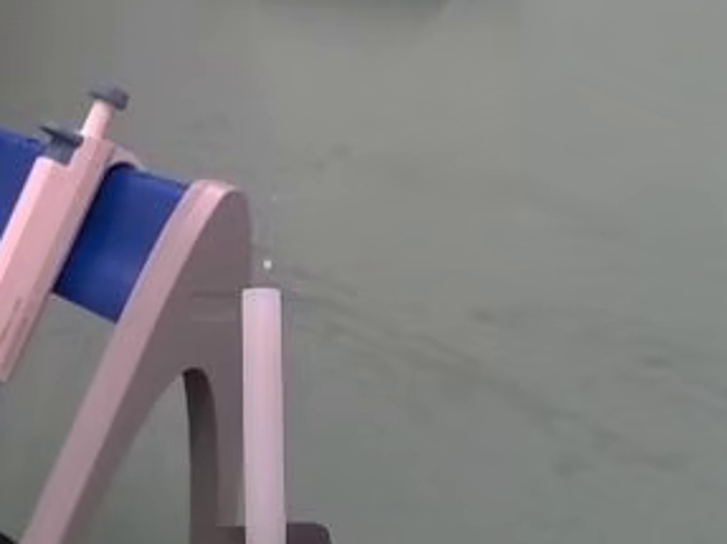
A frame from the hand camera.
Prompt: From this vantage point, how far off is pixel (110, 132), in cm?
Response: Approximately 103.1 centimetres.

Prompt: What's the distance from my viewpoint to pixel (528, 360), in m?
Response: The depth is 0.748 metres.

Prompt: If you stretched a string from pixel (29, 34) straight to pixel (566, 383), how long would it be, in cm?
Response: Around 75.9 centimetres, point to point.

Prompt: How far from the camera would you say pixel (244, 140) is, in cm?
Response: Maybe 91.9 centimetres.

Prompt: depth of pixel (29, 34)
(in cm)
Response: Roughly 113.2 centimetres.

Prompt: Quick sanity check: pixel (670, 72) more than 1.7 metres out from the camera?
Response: nope

